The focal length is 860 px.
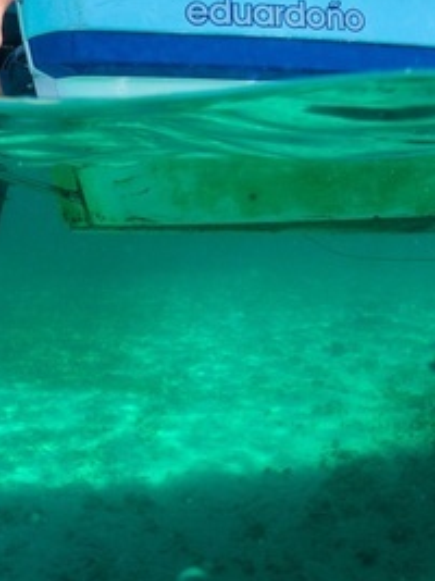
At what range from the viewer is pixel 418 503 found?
8583 millimetres

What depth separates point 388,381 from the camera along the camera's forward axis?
14.0m

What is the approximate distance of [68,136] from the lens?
23.1 ft

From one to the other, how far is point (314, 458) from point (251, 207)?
138 inches

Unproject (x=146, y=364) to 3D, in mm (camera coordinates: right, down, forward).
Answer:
(-1229, 1231, 15129)

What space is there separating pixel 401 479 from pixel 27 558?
376cm

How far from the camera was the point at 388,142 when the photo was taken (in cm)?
793

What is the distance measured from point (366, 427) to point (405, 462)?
162cm

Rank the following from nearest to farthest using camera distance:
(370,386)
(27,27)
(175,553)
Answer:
(27,27) < (175,553) < (370,386)

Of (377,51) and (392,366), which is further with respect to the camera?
(392,366)

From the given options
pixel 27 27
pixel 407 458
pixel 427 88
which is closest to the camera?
pixel 27 27

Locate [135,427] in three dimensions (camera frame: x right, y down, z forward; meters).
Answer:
(-1.04, 1.69, 11.22)

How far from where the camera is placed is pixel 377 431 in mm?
10940

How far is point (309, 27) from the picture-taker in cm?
550

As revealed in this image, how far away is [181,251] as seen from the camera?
164 feet

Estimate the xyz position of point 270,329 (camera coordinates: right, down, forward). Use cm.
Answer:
(116, 81, 1946)

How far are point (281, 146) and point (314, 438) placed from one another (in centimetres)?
433

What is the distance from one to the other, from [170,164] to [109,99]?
5.86ft

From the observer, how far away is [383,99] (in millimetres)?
6448

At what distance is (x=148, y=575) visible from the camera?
24.7ft

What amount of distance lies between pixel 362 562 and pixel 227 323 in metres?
13.9

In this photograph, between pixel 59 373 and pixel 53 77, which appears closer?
pixel 53 77

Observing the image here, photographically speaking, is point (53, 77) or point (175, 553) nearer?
point (53, 77)
